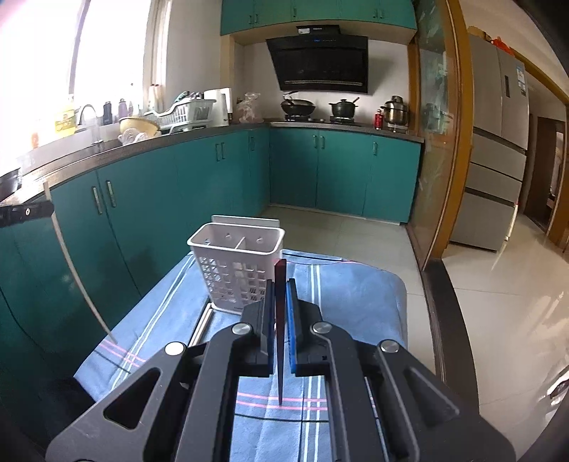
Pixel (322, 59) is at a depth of 1.518m.
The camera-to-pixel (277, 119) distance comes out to 2.115m.
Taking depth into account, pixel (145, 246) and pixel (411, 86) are 2.441m apart.
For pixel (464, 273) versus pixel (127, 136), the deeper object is pixel (464, 273).
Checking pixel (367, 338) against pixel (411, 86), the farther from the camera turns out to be pixel (411, 86).
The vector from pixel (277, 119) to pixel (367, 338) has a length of 2.254m.
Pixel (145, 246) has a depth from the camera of 0.789m.
